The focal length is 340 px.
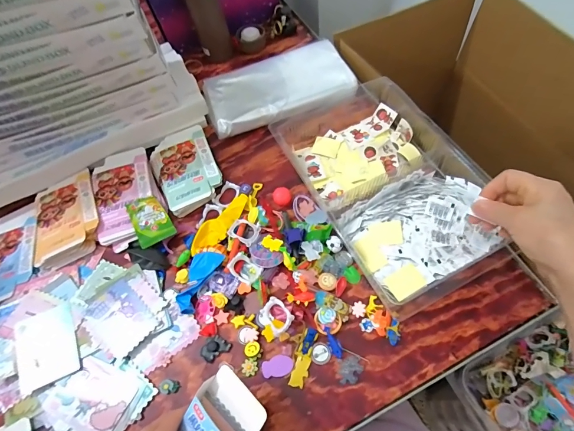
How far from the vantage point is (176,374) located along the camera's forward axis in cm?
40.2

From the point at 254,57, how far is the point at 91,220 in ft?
1.399

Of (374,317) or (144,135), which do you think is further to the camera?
(144,135)

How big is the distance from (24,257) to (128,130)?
0.235 meters

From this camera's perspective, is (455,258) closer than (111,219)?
Yes

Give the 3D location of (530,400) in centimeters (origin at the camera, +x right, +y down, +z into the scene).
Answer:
(41.6, 31.6, 55.8)

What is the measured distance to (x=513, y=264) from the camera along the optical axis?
41.9 centimetres

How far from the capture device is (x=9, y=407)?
39.7 centimetres

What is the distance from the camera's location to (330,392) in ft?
1.218

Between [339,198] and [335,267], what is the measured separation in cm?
10.3

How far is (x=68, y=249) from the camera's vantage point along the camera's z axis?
48.1cm

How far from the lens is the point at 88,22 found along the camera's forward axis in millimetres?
397

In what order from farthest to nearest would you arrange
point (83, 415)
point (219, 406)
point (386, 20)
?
point (386, 20), point (83, 415), point (219, 406)

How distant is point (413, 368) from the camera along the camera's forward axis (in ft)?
1.230

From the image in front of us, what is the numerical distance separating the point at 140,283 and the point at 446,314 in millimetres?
389

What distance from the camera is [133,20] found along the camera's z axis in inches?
16.18

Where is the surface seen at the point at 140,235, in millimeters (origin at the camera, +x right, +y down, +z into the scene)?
(-200, 28, 466)

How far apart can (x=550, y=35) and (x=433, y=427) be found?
0.909m

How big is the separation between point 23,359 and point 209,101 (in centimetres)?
43.9

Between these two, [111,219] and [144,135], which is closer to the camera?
[111,219]

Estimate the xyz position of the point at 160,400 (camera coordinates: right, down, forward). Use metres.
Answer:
(-0.144, 0.211, 0.388)

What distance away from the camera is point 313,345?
0.396 metres

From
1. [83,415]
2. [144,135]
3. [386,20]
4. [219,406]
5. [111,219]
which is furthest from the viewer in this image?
[386,20]
